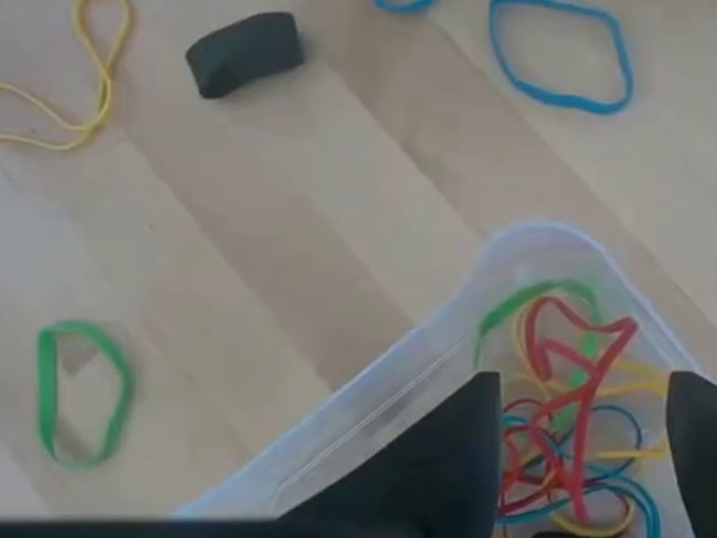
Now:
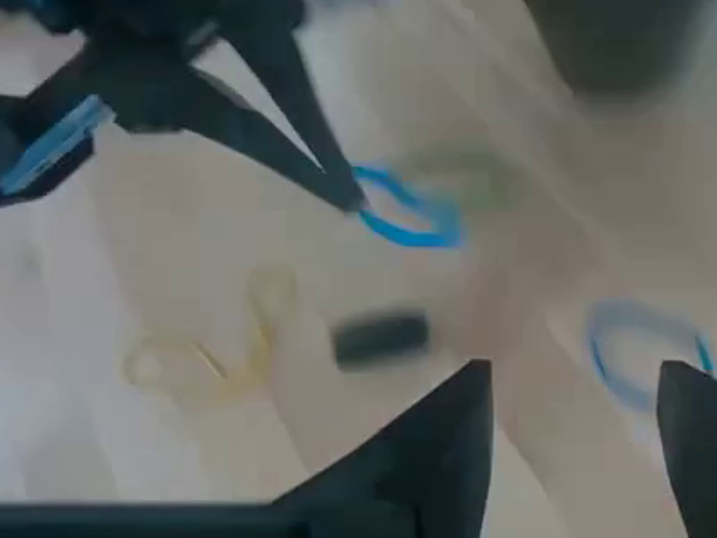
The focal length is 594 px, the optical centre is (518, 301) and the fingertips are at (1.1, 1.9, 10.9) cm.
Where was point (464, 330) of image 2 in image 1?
[341, 39]
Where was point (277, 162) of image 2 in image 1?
out of view
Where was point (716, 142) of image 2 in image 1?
out of view
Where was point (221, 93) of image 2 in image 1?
out of view
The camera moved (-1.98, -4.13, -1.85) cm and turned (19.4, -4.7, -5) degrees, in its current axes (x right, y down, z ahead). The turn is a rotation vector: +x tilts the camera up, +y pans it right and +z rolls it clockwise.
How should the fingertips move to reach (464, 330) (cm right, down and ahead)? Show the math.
Same point in image 1: (341, 39)
Lens distortion: small
Without the rotation = (341, 39) rotated by (-19.4, 4.7, 5) degrees = (418, 247)
Parallax in y = 247 − 330 = -83 px
Pixels from centre = 247 − 301 = -54 px
Depth = (focal length × move down − pixels from centre × move ahead) / parallax = (594 × (-4.13) − (-54) × (-1.85)) / (-83) = (-2453.22 − 99.9) / (-83) = -2553.12 / (-83) = 30.8 cm
Right of the camera = (x − centre x) × depth / focal length = (464 − 518) × 30.8 / 594 = -2.8 cm
Down from the camera = (y − centre y) × depth / focal length = (330 − 301) × 30.8 / 594 = 1.5 cm
Offset = (right, down, depth) − fingertips = (-2.8, 1.5, 30.8) − (1.1, 1.9, 10.9) = (-3.9, -0.4, 19.9) cm
Between the fingers? no
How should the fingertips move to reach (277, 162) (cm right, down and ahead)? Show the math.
Same point in image 1: out of view, so can't triangulate
Estimated depth ≈ 21.5 cm
Right of the camera = (x − centre x) × depth / focal length = (277 − 518) × 21.5 / 594 = -8.7 cm
Down from the camera = (y − centre y) × depth / focal length = (162 − 301) × 21.5 / 594 = -5.0 cm
Offset = (right, down, depth) − fingertips = (-8.7, -5.0, 21.5) − (1.1, 1.9, 10.9) = (-9.8, -6.9, 10.6) cm
Between the fingers? no
